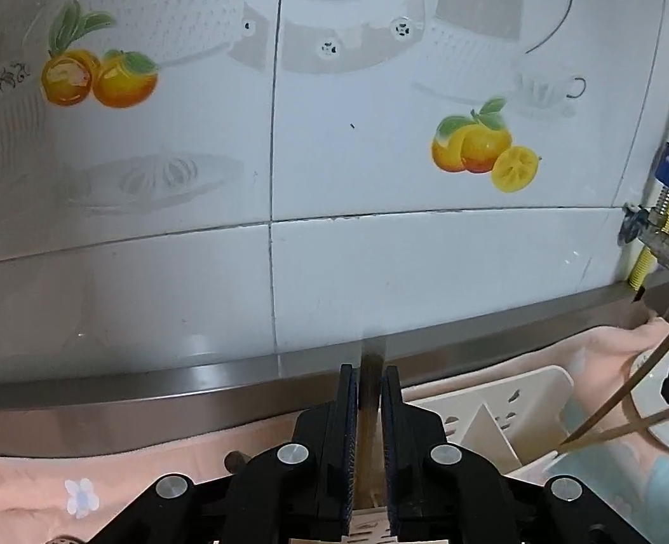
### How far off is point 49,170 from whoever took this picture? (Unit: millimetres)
Close to 166 millimetres.

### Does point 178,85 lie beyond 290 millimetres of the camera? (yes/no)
No.

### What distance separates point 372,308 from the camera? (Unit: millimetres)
The camera is 294 millimetres from point 372,308.

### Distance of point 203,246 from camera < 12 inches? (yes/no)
Yes.

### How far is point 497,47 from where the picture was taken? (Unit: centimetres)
Point 497,47 sits about 20.0 centimetres away.

